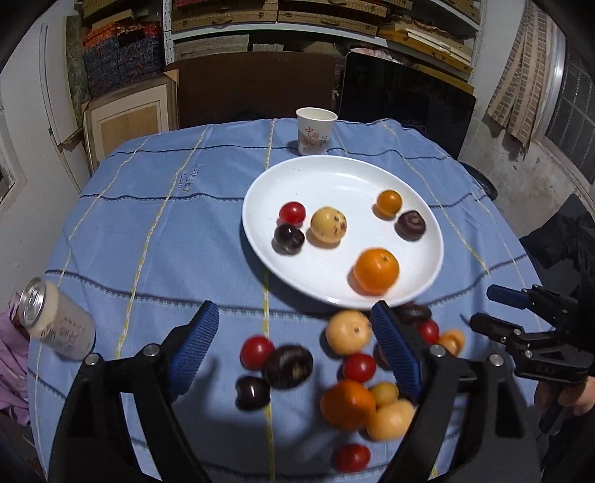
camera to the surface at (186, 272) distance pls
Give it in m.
0.236 metres

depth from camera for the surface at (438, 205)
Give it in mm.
358 millimetres

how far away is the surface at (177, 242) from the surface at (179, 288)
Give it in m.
0.065 metres

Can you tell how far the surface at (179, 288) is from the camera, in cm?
22.3 centimetres

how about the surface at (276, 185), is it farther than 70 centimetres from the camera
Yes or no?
no

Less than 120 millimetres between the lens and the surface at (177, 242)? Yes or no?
no

